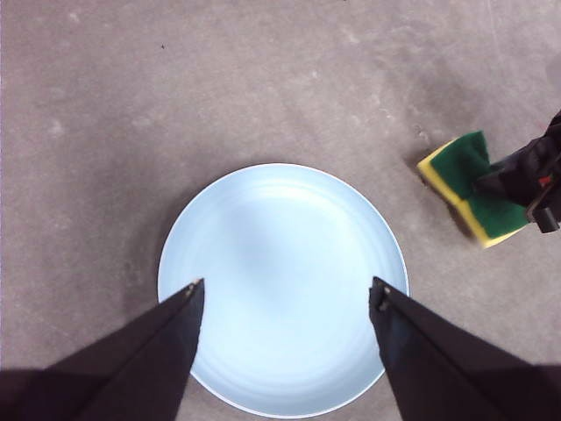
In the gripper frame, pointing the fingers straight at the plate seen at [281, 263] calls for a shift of 5 mm to the left and 90 mm down.
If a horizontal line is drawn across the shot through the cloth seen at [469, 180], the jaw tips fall below it.
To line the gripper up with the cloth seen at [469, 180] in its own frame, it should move 174 mm to the right and 35 mm down.
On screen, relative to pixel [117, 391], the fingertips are higher.
